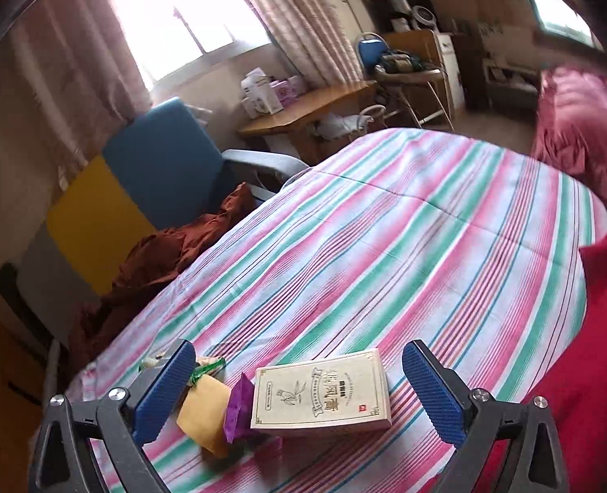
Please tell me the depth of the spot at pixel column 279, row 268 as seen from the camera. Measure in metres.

0.324

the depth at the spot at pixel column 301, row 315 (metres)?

0.257

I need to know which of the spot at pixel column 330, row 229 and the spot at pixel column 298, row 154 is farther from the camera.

spot at pixel column 298, row 154

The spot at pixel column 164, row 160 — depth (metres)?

0.779

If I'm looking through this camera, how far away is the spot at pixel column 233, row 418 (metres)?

0.150

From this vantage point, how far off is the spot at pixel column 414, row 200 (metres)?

0.315

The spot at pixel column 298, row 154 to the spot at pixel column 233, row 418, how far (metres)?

0.903

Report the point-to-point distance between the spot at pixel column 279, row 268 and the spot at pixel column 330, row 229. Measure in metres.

0.088

